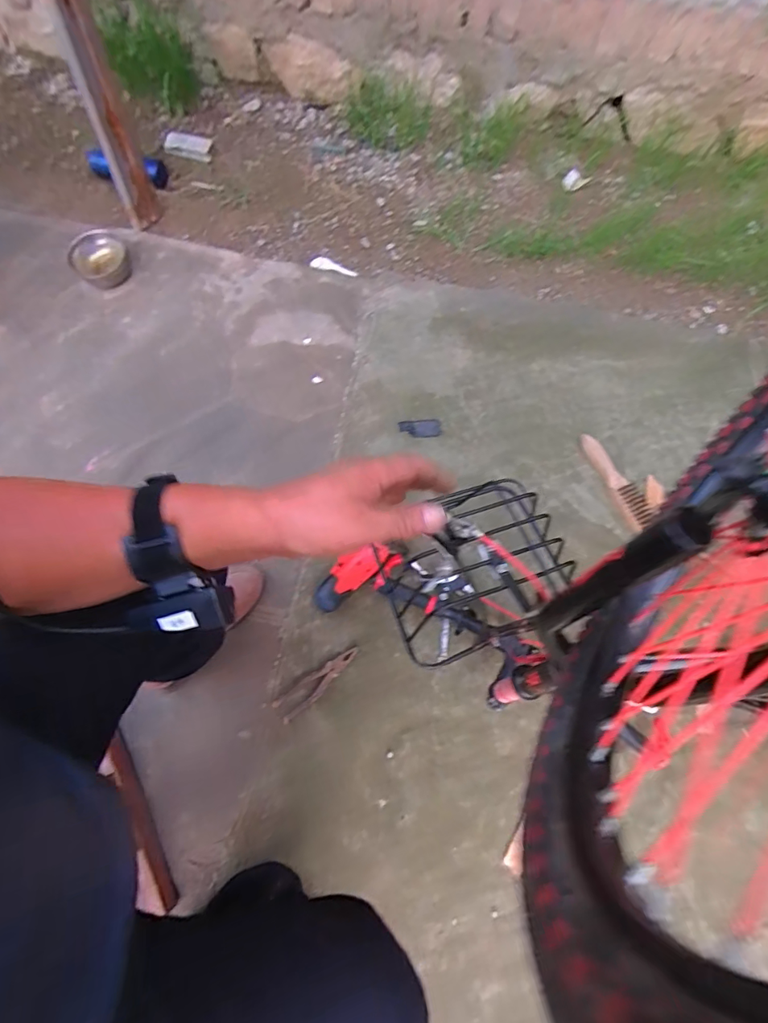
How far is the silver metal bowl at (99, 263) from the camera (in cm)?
113.6
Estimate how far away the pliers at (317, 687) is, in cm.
80.5
